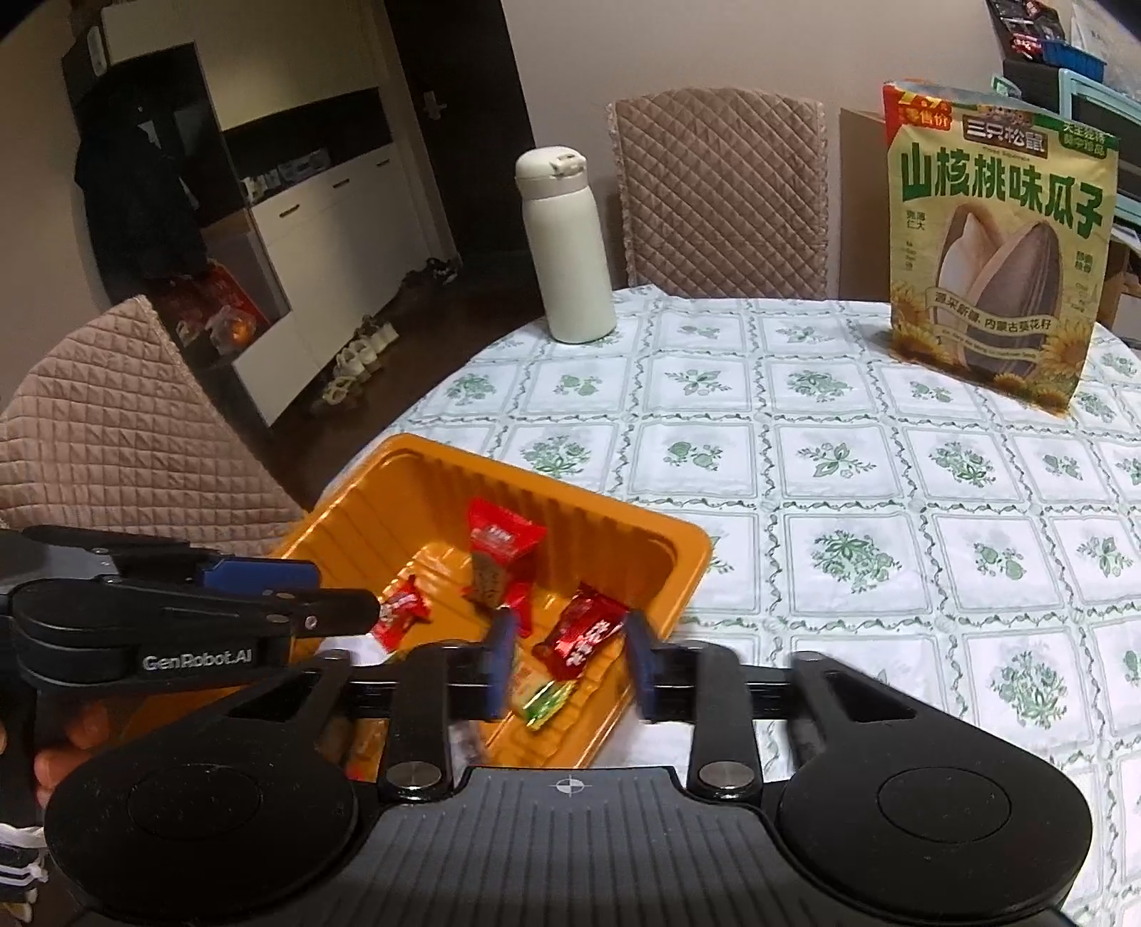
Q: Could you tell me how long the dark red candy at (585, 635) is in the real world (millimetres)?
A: Somewhere around 49 millimetres.
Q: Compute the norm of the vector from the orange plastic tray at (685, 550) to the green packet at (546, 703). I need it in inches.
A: My estimate is 3.9 inches.
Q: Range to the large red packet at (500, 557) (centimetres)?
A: Approximately 26.2 centimetres.
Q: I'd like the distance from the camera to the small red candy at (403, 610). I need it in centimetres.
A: Looks like 29.0 centimetres.
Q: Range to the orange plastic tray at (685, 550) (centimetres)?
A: Close to 22.5 centimetres.
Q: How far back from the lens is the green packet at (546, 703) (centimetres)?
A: Maybe 24.3 centimetres.
